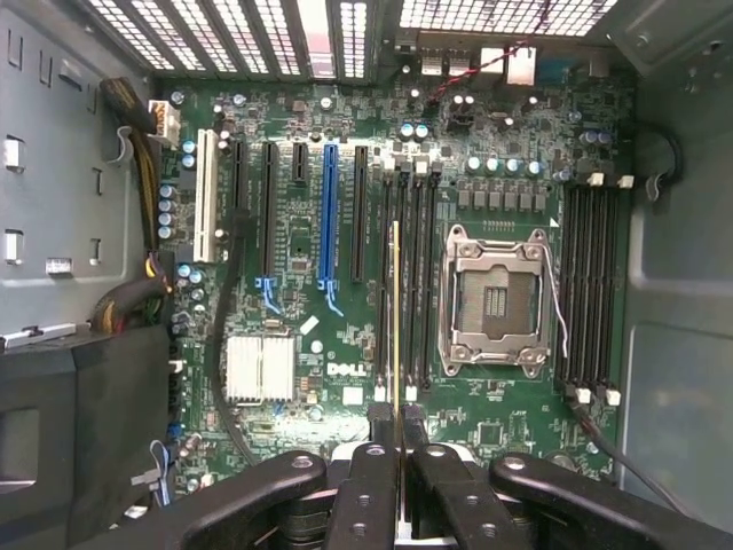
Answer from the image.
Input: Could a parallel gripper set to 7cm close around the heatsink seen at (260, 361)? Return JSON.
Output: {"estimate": true}
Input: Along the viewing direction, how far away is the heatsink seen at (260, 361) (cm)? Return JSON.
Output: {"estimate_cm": 30.4}
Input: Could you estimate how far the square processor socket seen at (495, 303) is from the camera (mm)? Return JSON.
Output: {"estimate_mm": 307}
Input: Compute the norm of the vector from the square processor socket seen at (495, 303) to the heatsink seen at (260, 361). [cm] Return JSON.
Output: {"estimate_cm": 16.4}
